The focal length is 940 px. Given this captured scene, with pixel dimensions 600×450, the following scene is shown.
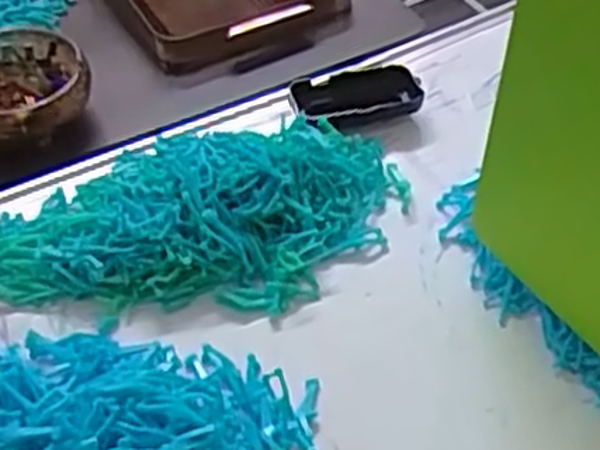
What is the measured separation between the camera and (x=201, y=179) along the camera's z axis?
668mm

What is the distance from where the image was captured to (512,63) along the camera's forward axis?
0.57m

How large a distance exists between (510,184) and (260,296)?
188mm

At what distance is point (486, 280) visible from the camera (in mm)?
664

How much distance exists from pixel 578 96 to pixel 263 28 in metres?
0.51

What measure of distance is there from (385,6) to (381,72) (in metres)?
0.32

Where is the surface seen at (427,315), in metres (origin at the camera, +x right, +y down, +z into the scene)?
(0.089, 0.063, 0.648)

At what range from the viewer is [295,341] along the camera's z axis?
0.64m

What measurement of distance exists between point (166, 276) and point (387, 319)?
15.4 cm

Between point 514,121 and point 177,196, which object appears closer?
point 514,121

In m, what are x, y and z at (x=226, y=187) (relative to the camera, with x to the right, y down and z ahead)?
(-0.050, -0.026, 0.668)

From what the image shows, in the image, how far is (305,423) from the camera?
59.0 cm

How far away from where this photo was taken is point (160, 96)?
1.03 m

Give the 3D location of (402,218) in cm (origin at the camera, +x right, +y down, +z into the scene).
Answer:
(7.9, -0.5, 71.3)

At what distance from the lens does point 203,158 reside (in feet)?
2.22

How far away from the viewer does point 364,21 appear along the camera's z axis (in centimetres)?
108.4

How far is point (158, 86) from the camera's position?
3.437ft

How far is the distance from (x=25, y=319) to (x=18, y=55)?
1.366 ft

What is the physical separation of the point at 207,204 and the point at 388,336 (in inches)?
6.16
